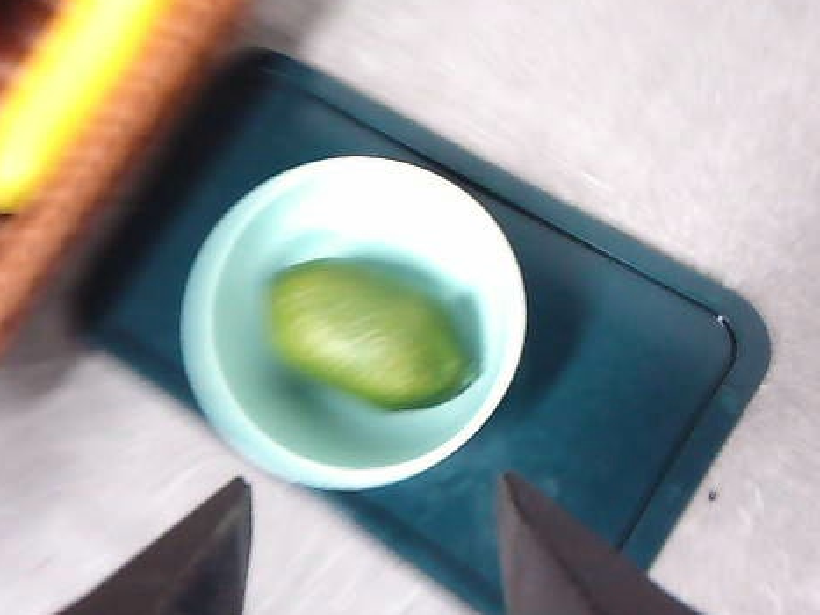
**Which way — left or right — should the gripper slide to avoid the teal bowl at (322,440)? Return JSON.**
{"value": "right"}

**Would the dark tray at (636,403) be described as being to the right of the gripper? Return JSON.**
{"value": true}

